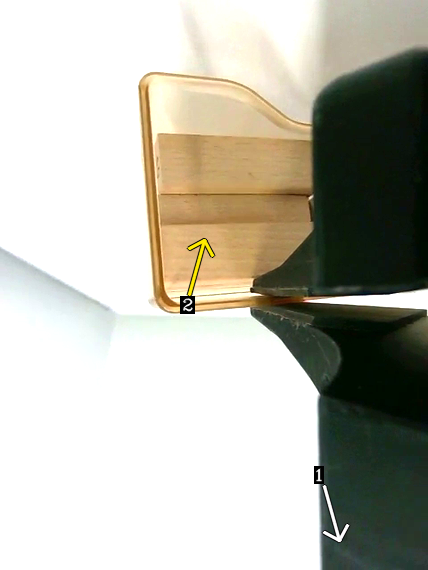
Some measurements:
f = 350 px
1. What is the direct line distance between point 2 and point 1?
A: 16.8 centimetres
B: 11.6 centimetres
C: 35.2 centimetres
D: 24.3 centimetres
B
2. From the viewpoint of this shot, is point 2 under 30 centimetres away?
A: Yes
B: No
A
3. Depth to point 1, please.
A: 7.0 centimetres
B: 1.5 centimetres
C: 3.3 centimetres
C
